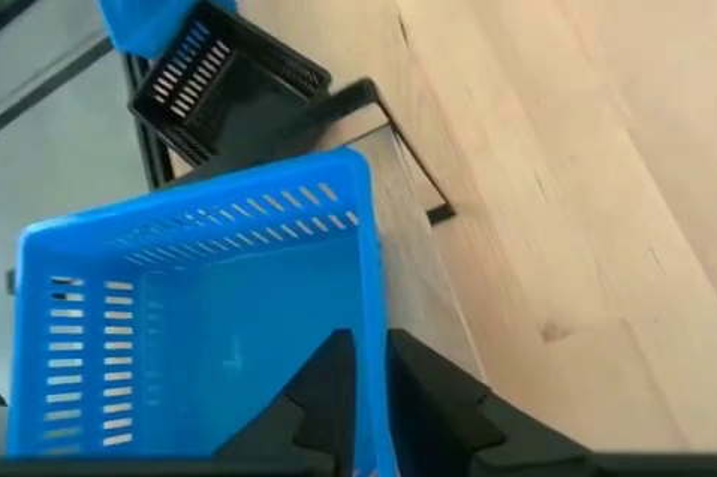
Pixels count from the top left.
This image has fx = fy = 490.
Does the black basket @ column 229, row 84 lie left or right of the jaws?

Left

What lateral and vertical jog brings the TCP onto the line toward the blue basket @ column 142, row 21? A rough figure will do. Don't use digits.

Left: eighteen centimetres and up: eleven centimetres

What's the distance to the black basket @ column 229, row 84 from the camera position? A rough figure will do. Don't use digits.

Forty-three centimetres

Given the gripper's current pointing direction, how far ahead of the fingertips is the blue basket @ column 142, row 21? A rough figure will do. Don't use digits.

Thirty-nine centimetres

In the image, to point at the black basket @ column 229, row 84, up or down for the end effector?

Up

